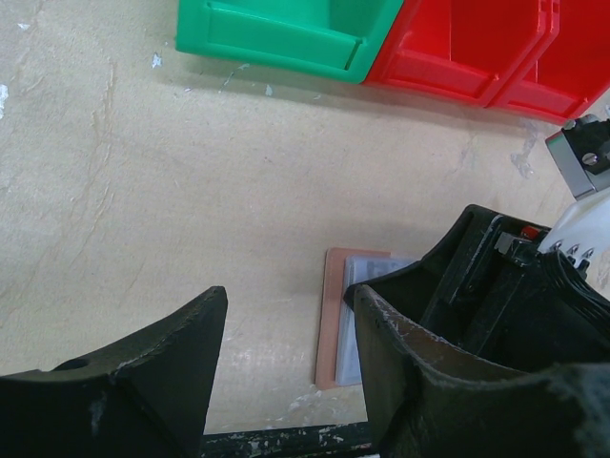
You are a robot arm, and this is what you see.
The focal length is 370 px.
Which of these is closer to the viewer: point (282, 132) or point (255, 14)? Reply in plain English. Answer: Point (255, 14) is in front.
Work out how far point (424, 124) is from the camera's viewpoint. Reply in plain English. Answer: It's roughly 31.2 cm from the lens.
Say the depth of point (334, 187). Reply in plain English. Answer: Its depth is about 27.4 cm.
How far back from the lens is point (577, 26)? Reply in plain English. Answer: 34.3 cm or so.
I wonder if point (547, 106) is further away from the camera than point (119, 93). Answer yes or no. Answer: Yes.
